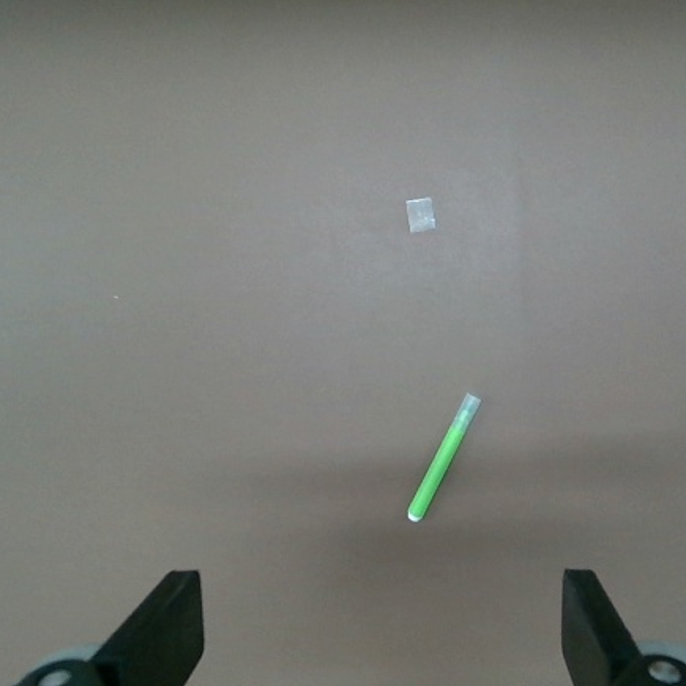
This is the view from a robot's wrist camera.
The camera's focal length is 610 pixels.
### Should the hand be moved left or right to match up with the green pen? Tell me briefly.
Right, no doubt.

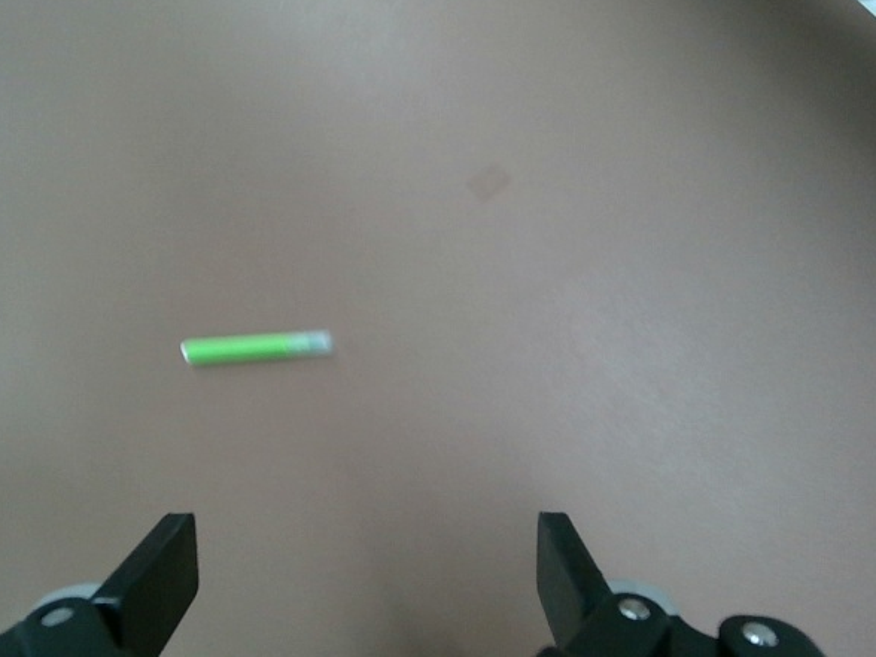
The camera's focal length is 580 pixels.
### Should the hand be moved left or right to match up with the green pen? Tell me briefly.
Left, no doubt.

